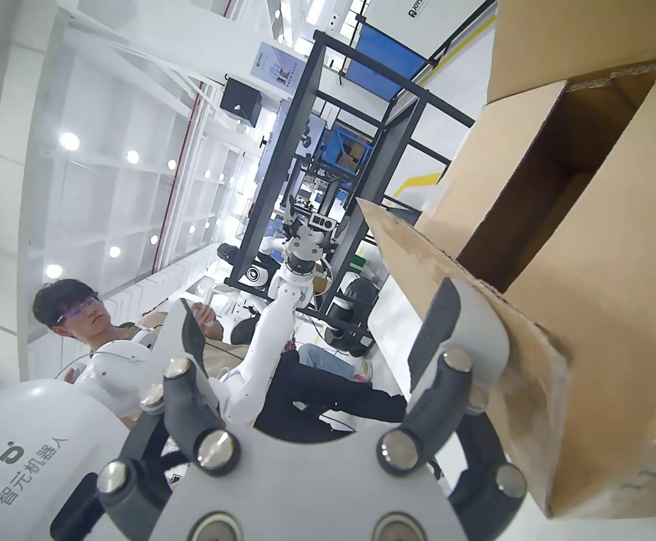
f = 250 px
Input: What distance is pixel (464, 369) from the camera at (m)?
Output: 0.070m
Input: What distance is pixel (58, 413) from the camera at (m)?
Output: 0.281m
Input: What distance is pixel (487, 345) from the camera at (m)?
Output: 0.076m
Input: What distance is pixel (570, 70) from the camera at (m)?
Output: 0.167m
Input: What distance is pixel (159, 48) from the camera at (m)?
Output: 2.748m
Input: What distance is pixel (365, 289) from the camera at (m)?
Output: 1.749m
